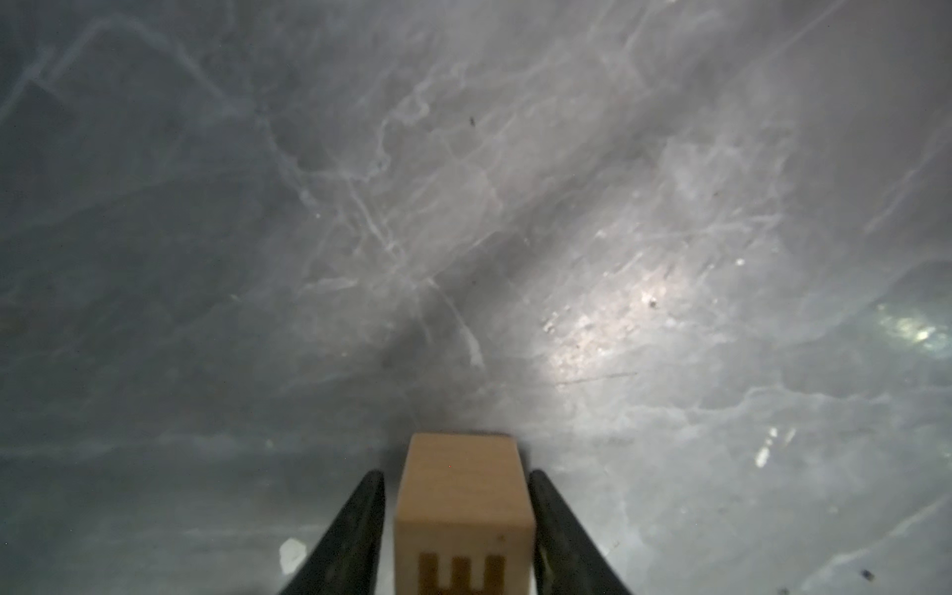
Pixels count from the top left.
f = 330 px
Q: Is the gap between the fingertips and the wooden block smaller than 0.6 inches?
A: No
